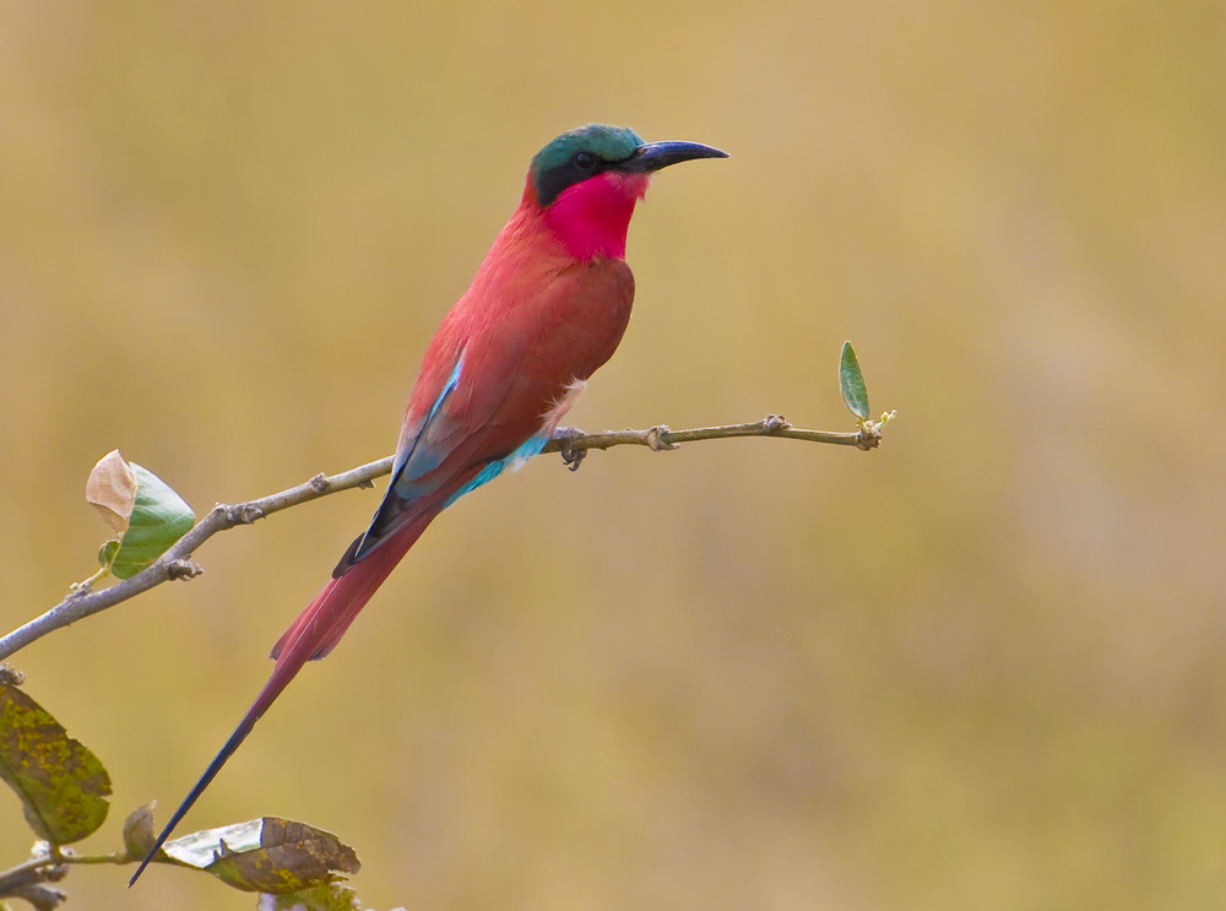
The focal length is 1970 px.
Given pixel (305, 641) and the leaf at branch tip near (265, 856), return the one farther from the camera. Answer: pixel (305, 641)
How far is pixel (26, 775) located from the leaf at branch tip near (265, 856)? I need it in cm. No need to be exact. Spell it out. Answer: ten centimetres
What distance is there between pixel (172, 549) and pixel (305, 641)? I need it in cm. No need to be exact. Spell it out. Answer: fourteen centimetres
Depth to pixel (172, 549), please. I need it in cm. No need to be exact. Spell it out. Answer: seventy-six centimetres
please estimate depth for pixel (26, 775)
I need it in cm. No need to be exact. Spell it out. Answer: seventy-three centimetres
